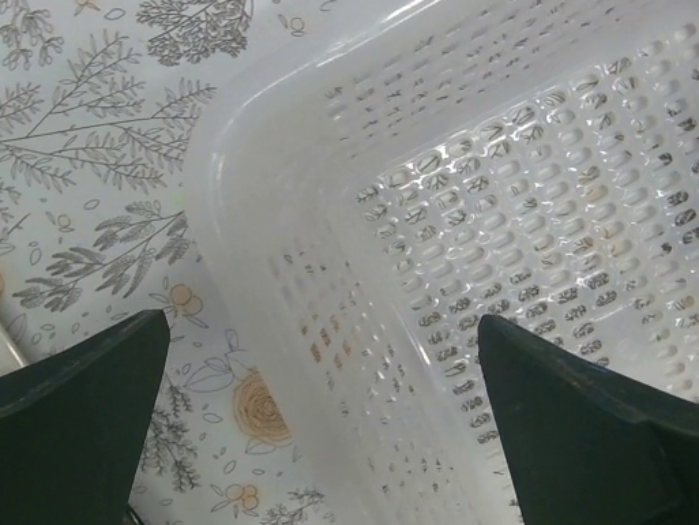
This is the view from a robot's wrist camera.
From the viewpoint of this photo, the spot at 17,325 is 261 mm away.
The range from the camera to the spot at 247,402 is 268 mm.
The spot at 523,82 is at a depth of 247 mm.
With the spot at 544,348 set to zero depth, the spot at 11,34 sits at 126 mm.
